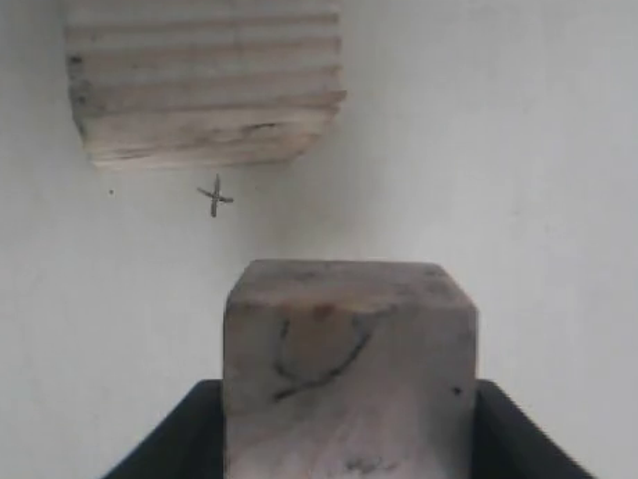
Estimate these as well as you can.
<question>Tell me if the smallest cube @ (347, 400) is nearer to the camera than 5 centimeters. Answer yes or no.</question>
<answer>no</answer>
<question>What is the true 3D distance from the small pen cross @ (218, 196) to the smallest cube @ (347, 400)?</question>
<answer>8.4 centimeters</answer>
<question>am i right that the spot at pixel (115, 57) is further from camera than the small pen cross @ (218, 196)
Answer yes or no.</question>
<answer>no</answer>
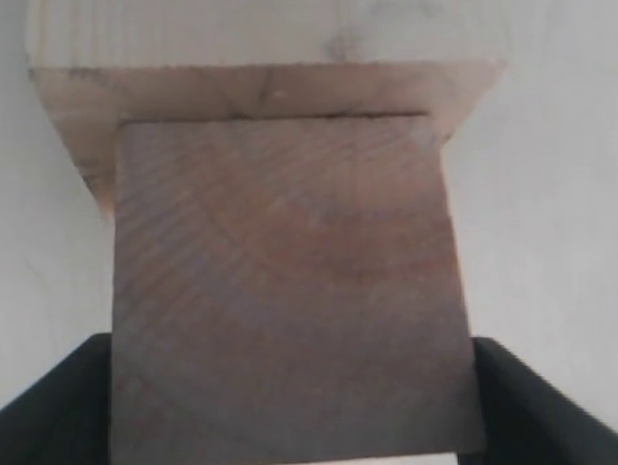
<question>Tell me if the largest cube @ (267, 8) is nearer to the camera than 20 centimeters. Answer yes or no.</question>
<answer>yes</answer>
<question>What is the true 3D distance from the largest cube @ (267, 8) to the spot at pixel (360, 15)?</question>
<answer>1.4 centimeters</answer>
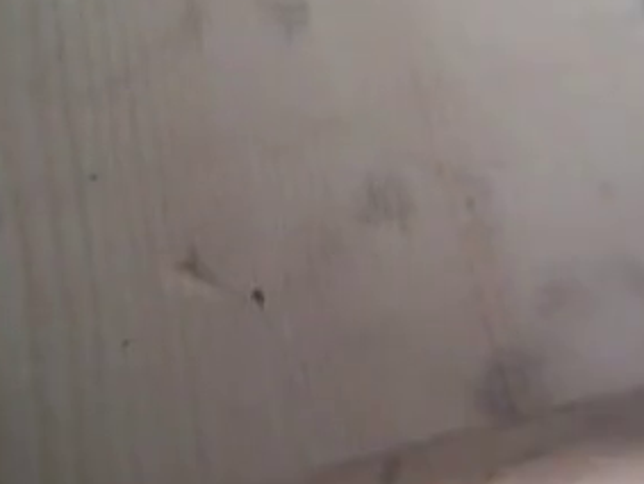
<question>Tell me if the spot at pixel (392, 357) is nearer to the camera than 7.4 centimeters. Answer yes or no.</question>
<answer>no</answer>
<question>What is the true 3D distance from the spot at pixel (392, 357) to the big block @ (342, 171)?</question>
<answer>2.0 centimeters</answer>
